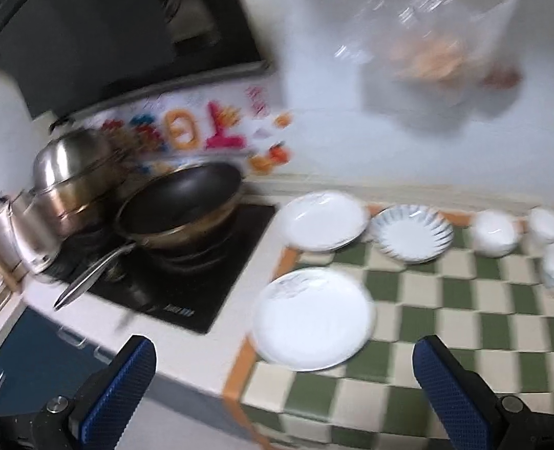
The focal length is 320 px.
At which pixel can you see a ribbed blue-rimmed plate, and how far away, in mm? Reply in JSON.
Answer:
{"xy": [412, 233], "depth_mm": 656}

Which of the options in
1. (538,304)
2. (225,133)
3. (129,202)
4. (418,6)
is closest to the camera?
(418,6)

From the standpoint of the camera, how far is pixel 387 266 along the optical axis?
598 millimetres

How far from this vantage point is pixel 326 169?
0.79m

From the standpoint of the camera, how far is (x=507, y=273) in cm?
51.4

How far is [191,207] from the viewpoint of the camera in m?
0.77

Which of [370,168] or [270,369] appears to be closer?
[270,369]

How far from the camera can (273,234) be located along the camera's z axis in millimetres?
738

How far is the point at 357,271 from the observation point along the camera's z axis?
0.60m

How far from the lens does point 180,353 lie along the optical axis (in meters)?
0.52

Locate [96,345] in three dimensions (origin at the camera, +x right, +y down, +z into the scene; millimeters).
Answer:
(-413, 266, 591)

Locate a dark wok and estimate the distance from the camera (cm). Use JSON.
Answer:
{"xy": [178, 205], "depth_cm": 77.5}

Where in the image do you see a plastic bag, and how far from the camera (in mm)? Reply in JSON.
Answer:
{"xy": [434, 46], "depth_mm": 406}

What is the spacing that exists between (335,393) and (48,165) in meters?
0.86

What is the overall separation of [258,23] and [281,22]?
0.178 feet

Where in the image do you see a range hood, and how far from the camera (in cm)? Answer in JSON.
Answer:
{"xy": [102, 11], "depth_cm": 43.2}

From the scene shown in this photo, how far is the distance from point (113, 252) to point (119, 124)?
594mm

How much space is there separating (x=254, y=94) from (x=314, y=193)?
287 millimetres

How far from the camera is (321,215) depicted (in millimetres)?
754

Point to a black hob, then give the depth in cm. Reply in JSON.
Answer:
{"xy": [184, 272], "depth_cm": 68.4}

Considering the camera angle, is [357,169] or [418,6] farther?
[357,169]

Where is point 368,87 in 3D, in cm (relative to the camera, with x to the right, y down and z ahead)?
(19.4, -29.8, 61.4)
